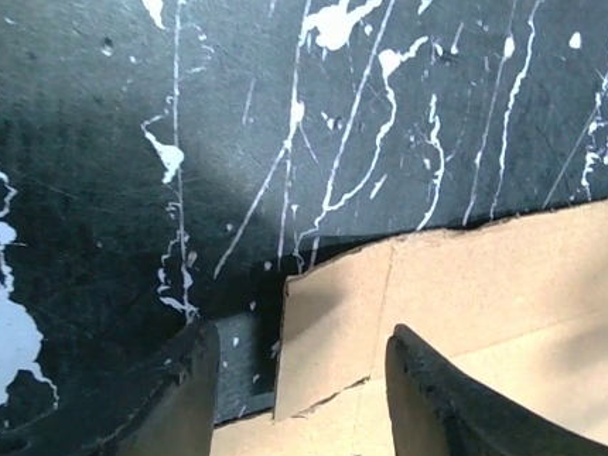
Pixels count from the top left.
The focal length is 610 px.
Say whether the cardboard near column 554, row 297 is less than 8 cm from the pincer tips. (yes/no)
no
